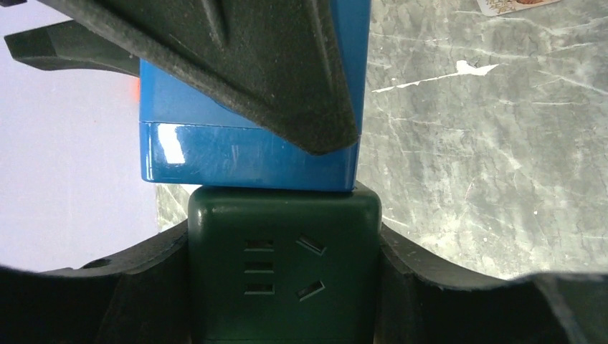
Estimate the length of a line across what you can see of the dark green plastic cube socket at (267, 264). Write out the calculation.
True size ~ 5.5 cm
Edge pixels: (190, 264), (377, 264)
Size in pixels = 377 - 190 = 187 px
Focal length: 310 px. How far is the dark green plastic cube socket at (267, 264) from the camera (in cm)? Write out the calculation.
Depth = focal length * true size / size in pixels = 310 * 5.5 / 187 = 9.1 cm
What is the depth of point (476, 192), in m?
0.274
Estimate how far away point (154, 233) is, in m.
0.632
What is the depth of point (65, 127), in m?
0.517
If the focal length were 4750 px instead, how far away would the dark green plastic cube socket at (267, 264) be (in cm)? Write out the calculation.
Depth = focal length * true size / size in pixels = 4750 * 5.5 / 187 = 139.7 cm
